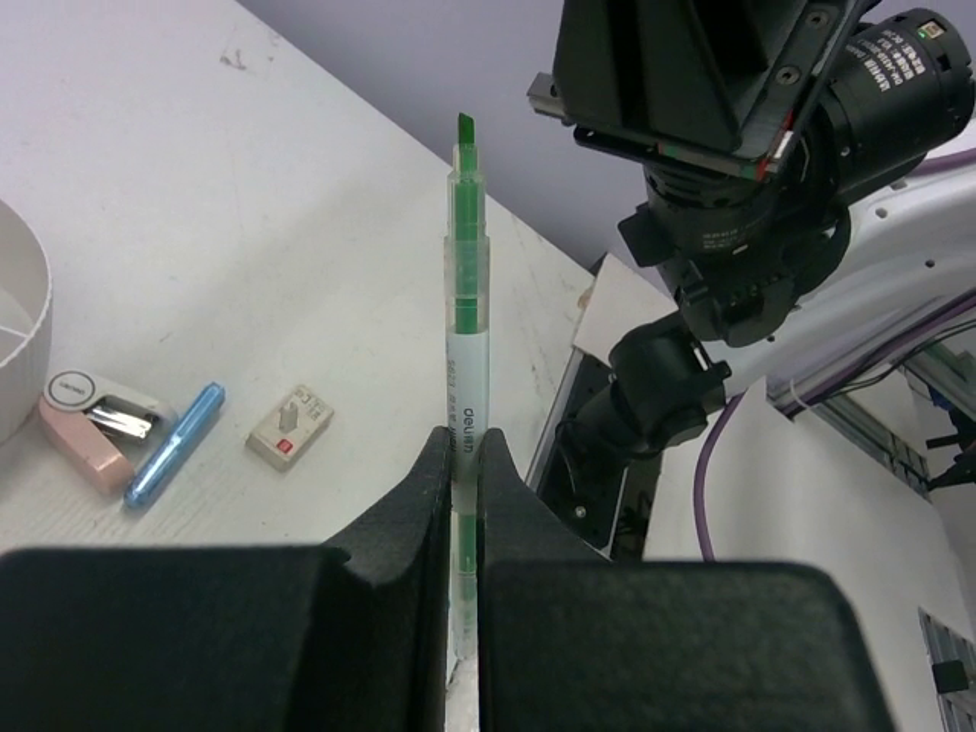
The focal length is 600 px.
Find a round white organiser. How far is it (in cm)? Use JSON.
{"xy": [25, 273], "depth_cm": 29.8}
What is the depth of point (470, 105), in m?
0.680
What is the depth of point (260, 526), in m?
0.357
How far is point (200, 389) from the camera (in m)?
0.384
